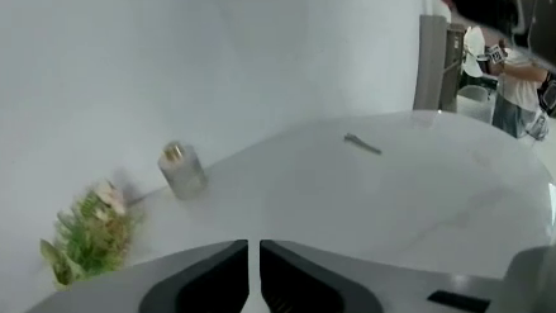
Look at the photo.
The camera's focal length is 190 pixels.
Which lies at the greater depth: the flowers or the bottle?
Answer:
bottle
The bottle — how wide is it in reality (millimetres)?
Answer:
63
